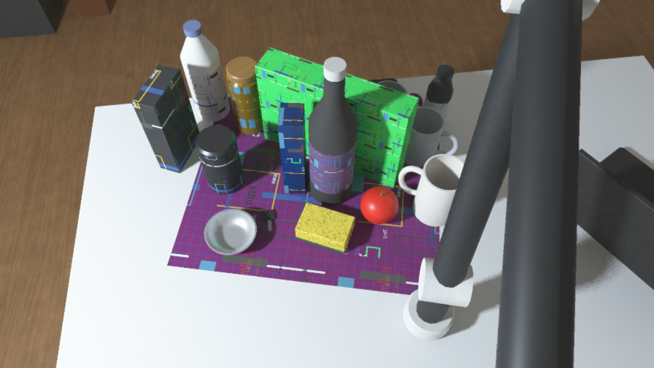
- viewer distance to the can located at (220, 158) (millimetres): 825
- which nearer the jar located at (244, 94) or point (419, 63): jar located at (244, 94)
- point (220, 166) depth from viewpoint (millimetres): 843
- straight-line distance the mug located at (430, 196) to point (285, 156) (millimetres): 244
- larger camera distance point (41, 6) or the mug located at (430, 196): point (41, 6)
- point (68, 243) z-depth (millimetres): 1718
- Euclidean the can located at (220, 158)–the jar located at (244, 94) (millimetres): 140
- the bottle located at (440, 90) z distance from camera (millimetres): 906
